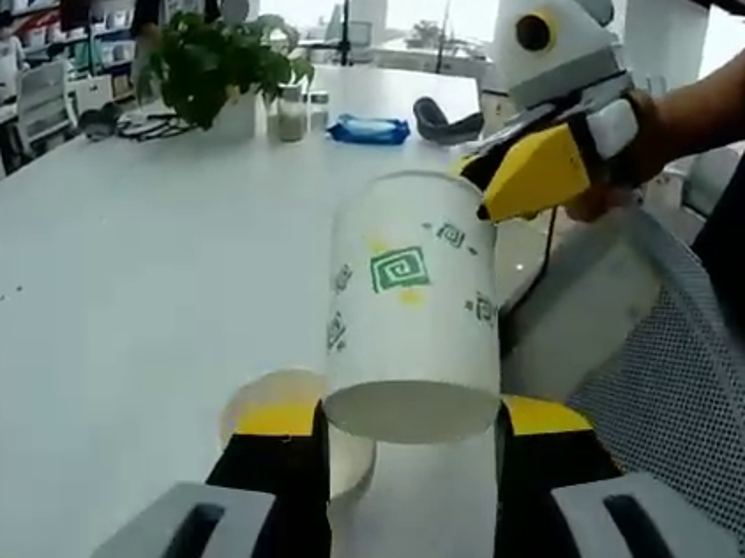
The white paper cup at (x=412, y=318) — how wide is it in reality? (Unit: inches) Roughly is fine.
Roughly 2 inches.
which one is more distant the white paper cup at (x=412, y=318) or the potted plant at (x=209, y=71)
The potted plant is further away.
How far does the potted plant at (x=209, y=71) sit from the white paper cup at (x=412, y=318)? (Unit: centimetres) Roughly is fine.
~71 centimetres
